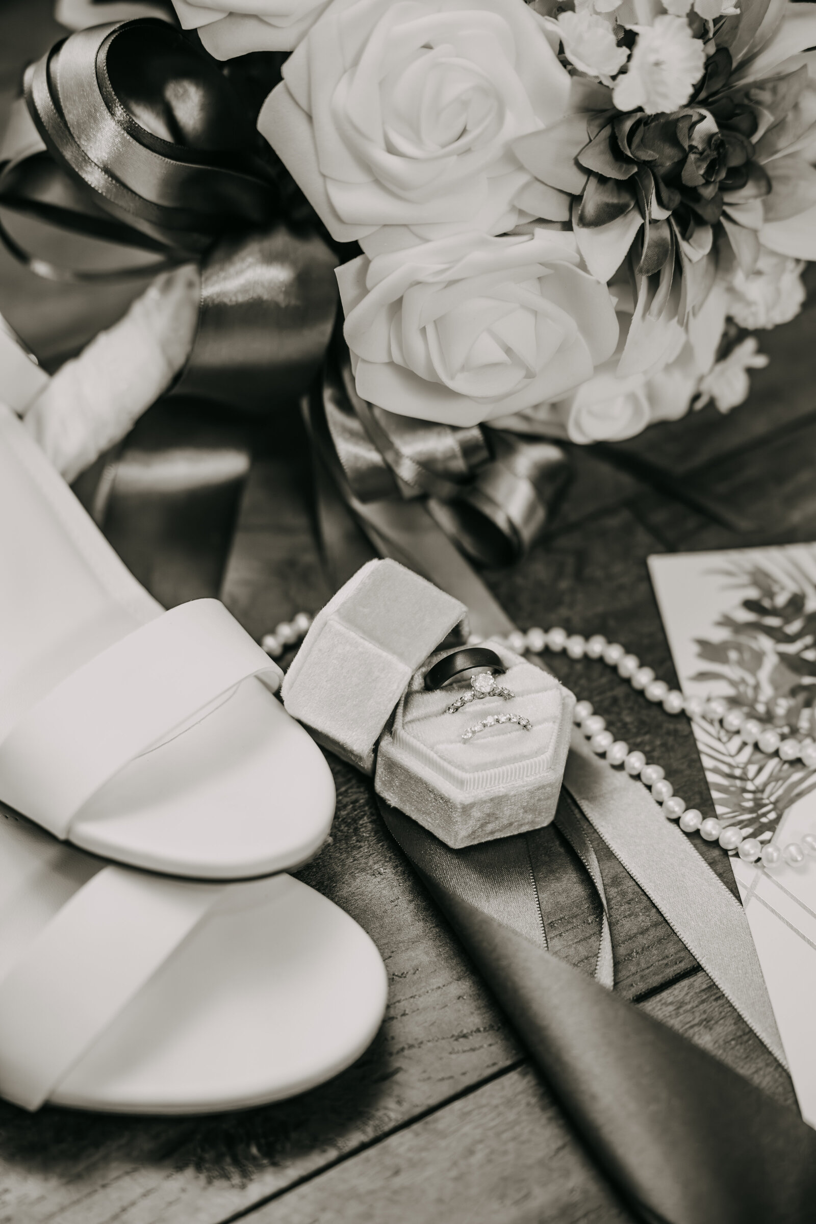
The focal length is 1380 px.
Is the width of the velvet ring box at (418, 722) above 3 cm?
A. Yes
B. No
A

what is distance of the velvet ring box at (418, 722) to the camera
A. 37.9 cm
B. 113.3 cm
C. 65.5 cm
A

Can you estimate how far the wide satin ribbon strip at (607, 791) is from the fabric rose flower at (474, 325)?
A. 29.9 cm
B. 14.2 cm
B

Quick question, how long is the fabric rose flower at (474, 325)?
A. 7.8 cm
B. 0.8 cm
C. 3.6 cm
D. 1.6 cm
A

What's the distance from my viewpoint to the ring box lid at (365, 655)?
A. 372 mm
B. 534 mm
A

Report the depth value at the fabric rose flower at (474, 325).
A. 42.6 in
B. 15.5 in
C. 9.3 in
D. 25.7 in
B

